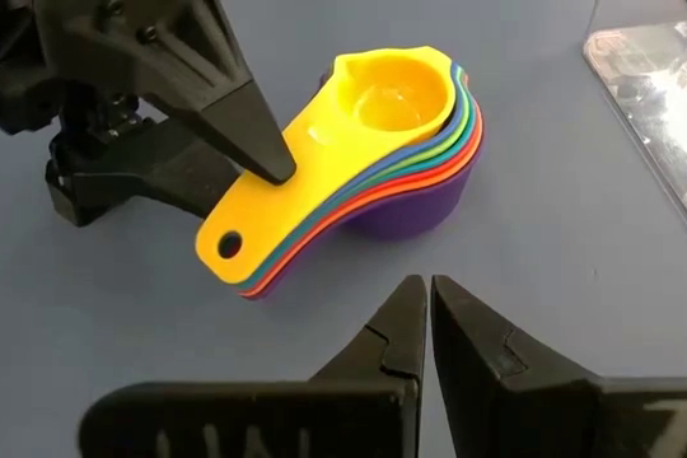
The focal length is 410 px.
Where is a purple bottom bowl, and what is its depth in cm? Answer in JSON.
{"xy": [417, 210], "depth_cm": 20.4}
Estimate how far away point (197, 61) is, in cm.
14.2
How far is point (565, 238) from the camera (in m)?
0.230
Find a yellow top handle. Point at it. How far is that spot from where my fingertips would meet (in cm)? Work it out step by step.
Where the fingertips would meet: pixel (438, 300), depth ≈ 10.9 cm
Yellow top handle: pixel (303, 146), depth ≈ 17.1 cm
Forward = object depth - fingertip depth = 17.1 - 10.9 = 6.2 cm
Right of the fingertips ≈ -5.0 cm
Down from the fingertips ≈ -5.3 cm
Distance = √(forward² + right² + down²) = √(6.2² + (-5.0)² + (-5.3)²) = 9.6 cm
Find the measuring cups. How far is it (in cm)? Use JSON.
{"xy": [374, 141], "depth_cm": 17.3}
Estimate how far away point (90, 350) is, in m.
0.192
